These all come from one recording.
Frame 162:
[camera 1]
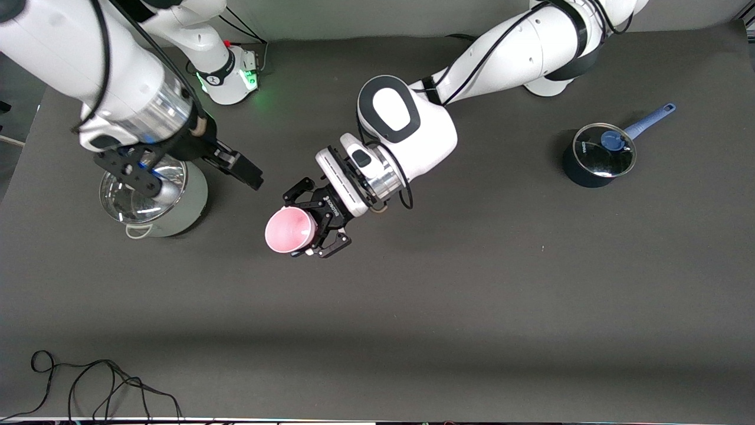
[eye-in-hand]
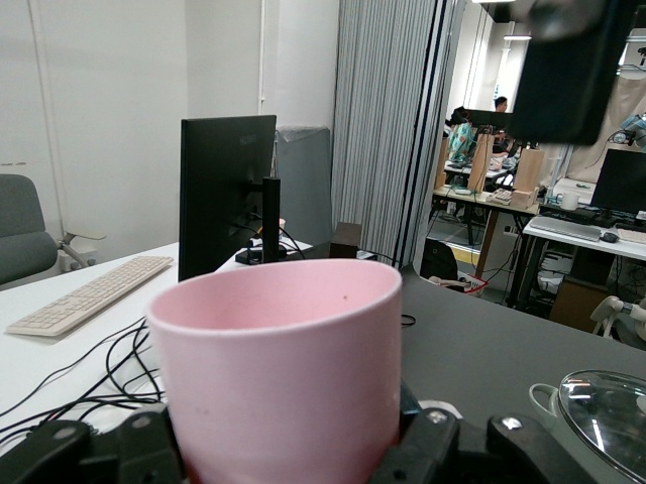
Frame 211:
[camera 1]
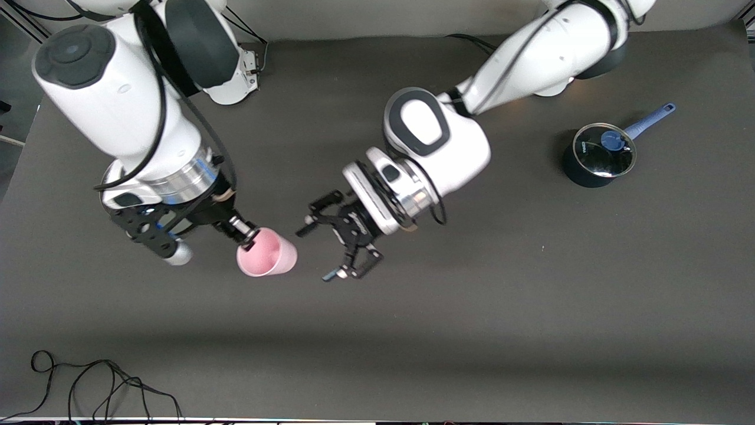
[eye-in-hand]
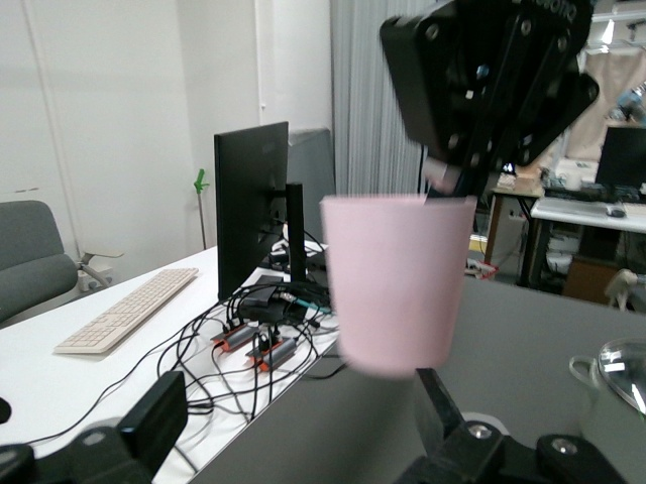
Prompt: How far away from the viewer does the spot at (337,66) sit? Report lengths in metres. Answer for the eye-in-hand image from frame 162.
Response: 2.48

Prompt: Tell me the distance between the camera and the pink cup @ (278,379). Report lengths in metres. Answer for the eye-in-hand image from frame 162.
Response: 0.08

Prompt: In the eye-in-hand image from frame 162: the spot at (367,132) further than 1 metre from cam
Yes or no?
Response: yes

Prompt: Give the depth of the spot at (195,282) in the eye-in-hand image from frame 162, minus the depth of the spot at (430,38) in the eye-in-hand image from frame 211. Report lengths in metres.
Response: -0.07

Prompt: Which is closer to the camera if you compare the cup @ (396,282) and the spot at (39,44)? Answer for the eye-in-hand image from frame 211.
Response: cup @ (396,282)

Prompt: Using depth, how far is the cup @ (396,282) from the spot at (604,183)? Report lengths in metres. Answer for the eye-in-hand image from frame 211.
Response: 2.57

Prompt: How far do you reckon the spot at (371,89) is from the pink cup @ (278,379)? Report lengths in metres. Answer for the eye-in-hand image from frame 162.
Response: 2.50

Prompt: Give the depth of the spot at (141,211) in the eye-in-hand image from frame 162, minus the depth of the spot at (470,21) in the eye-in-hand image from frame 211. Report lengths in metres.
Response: 2.20

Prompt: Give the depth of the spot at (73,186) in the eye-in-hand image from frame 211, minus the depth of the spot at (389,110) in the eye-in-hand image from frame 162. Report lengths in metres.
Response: -0.31

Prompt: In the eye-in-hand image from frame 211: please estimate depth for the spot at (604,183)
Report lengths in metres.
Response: 2.23

